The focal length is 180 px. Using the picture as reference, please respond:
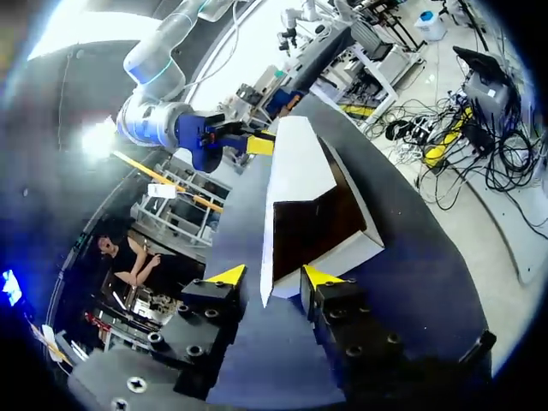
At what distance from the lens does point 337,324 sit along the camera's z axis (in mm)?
60

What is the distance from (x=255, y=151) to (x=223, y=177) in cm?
426.1

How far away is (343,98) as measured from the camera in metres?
1.844

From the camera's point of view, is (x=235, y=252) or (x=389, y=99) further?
(x=389, y=99)

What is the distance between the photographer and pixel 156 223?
9.785ft

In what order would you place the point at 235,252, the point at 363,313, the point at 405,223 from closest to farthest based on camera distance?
the point at 363,313 → the point at 405,223 → the point at 235,252

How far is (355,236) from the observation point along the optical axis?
124 millimetres

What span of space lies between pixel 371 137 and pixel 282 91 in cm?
337.2

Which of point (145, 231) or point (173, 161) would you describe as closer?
point (145, 231)

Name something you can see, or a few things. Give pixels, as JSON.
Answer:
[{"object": "lid", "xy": [296, 163]}]

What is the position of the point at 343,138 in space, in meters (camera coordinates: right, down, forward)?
(0.109, -0.101, 0.263)

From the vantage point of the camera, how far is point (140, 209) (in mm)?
2558

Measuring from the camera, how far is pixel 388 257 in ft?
0.412

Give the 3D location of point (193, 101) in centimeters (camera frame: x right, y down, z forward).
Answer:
(-229.6, -281.9, 416.7)

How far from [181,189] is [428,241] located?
4.375 ft

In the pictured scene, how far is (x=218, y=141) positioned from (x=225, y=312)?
255 millimetres

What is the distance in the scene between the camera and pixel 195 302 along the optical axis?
0.226 feet

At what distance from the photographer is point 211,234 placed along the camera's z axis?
3.190m
